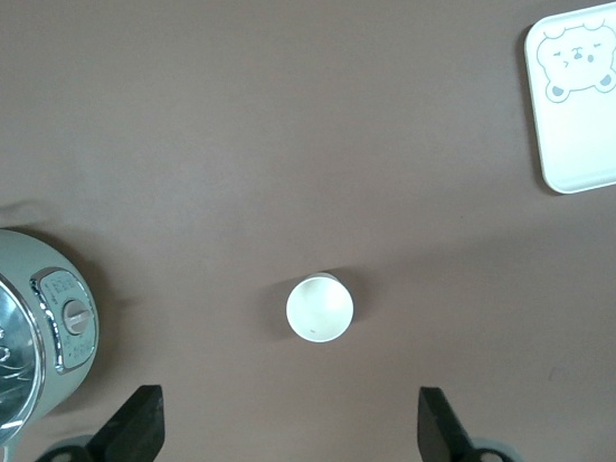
Distance of the spot at <585, 79> relative to the spot at <595, 424> in m? No need to be exact. 0.47 m.
How far is the spot at <282, 407> to the spot at <239, 406> in m? No need to be exact. 0.06 m.
What distance is the spot at <484, 36> from the camera at in m? No need to be exact. 0.55 m.
Camera distance of the spot at <471, 29> in m? No need to be exact. 0.55 m.
Is the spot at <239, 406> nearer than 1.4 m to the camera or not? Yes.
How far away from the viewer does the spot at <280, 388> sit in m? No need to be exact. 0.59 m.
